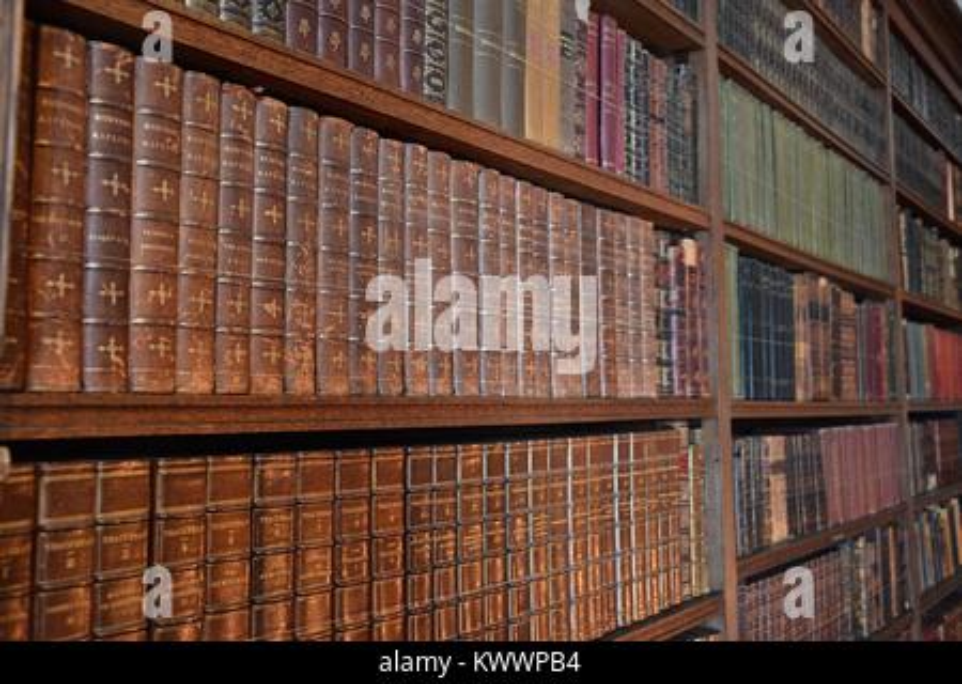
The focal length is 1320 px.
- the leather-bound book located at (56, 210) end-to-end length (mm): 220
